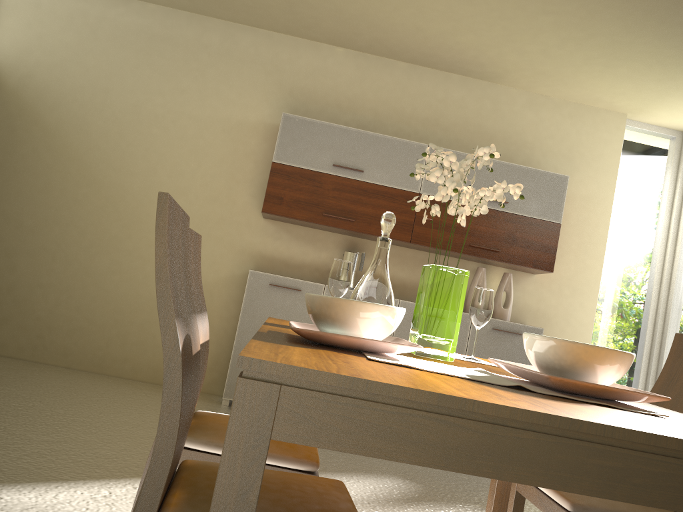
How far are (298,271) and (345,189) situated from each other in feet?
2.58

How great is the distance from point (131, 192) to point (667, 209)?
4582 millimetres

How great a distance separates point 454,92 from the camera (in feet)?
16.4

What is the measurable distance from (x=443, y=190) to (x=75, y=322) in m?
3.85

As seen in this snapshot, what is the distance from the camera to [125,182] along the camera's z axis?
4.70 meters

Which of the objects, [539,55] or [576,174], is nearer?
[539,55]

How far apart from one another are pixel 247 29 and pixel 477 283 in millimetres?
2802

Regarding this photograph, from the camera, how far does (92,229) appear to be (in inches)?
183

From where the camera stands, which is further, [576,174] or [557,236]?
[576,174]

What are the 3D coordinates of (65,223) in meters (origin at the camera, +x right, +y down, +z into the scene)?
(-2.17, -0.25, 4.64)

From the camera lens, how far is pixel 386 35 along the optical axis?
4.58 meters

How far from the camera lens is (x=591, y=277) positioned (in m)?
5.02

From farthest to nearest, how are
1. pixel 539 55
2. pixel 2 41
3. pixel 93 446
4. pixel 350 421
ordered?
pixel 2 41, pixel 539 55, pixel 93 446, pixel 350 421

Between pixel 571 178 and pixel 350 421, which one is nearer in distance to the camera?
pixel 350 421

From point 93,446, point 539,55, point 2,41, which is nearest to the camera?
point 93,446

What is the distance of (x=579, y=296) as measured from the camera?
16.4 ft

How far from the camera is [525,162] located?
503cm

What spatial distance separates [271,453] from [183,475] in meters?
0.35

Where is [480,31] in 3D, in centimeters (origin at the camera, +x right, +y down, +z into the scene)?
(100, -161, 423)

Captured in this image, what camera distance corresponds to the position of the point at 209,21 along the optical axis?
485 cm

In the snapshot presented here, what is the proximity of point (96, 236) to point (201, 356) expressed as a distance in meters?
3.30

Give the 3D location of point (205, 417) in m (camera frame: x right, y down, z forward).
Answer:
(-0.40, 0.48, 1.75)

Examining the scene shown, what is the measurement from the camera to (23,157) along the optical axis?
4.65 meters
